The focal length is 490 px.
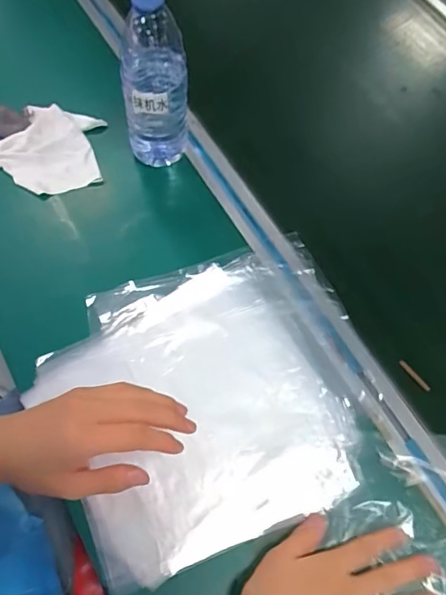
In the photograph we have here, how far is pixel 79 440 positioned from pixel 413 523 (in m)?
0.313

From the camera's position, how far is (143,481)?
0.352m

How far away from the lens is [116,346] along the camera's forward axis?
504mm

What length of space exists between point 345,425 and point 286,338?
10.5 centimetres

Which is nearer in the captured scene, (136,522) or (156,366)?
(136,522)

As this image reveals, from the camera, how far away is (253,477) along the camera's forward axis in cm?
44.8

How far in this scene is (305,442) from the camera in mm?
467

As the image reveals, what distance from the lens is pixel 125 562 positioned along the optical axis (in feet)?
1.328

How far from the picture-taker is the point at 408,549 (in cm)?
43.0

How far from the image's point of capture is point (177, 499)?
435 millimetres

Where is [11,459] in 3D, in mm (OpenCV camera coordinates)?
(-157, 122, 339)

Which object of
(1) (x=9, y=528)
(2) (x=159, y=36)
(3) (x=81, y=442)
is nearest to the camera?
(3) (x=81, y=442)

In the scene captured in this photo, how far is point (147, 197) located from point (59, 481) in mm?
370

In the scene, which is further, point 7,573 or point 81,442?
point 7,573

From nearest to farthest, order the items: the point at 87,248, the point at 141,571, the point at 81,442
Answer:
the point at 81,442 → the point at 141,571 → the point at 87,248

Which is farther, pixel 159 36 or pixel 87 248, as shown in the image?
pixel 87 248

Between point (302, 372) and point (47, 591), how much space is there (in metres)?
0.323

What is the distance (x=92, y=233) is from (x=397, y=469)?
42.5 centimetres

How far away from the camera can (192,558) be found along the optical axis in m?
0.412

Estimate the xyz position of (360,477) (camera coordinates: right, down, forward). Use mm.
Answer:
(128, 172, 458)

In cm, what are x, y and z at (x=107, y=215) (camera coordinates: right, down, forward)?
(-14.1, -9.4, 59.9)

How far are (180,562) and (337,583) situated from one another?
0.134 metres

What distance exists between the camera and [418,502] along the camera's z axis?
0.453 m
